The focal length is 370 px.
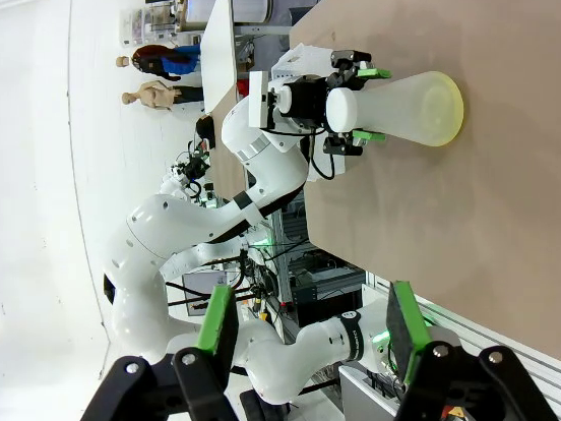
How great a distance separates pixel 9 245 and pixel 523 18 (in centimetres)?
437.7

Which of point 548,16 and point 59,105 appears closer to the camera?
point 548,16

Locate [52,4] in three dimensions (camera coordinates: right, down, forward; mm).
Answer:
(-2576, -2269, 3124)

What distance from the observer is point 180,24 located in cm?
333.5

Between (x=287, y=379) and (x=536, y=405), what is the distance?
0.736 metres

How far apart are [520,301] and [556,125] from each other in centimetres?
21.4

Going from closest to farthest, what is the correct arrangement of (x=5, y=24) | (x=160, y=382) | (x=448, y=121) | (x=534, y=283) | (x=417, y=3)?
(x=160, y=382) < (x=534, y=283) < (x=448, y=121) < (x=417, y=3) < (x=5, y=24)

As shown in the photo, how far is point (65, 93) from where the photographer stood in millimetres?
3347

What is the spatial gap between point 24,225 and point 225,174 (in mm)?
2682

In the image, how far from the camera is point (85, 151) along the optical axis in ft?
11.495

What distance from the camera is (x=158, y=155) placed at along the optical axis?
381.6 cm

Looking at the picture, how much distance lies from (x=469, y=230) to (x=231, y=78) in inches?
57.09

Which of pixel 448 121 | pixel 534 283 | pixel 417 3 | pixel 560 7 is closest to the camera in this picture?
pixel 560 7

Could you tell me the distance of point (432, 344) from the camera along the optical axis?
0.098 m

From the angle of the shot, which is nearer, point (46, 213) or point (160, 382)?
point (160, 382)

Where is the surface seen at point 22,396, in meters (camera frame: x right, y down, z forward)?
(-3.047, 2.170, 3.208)

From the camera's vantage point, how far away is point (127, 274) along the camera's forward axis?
59.5cm

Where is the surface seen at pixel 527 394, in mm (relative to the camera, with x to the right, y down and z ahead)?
(64, 49, 73)

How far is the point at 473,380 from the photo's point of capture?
0.085 metres

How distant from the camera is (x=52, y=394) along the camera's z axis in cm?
337.6

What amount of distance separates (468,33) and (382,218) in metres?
0.362

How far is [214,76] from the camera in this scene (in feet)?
6.812

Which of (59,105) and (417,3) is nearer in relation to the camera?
(417,3)
